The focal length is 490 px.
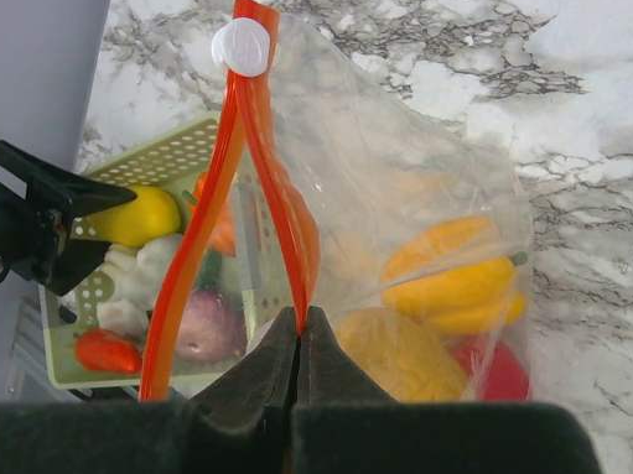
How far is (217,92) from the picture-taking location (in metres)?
0.500

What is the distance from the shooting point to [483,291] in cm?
27.9

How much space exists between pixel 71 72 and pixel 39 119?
75 mm

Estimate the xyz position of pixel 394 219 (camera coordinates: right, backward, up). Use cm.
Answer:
(5.7, -35.5, 1.2)

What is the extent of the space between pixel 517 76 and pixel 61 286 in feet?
1.390

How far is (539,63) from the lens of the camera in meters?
0.335

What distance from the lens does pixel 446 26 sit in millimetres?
371

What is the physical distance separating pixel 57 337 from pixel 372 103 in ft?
1.322

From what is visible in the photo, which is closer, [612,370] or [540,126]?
[612,370]

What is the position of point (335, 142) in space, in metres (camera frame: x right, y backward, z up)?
(0.015, -0.402, 0.077)

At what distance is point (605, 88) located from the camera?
1.025 ft

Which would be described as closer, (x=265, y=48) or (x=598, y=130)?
(x=265, y=48)

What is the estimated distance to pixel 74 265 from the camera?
46.1 centimetres

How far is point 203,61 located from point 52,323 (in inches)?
12.63

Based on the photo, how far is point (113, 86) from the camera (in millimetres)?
595

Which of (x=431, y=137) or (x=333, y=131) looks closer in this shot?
(x=431, y=137)

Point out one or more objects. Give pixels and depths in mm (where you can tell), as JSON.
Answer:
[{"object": "bag", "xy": [420, 177], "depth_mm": 370}, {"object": "zipper", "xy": [191, 276]}]

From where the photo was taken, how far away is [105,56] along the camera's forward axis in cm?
60.5
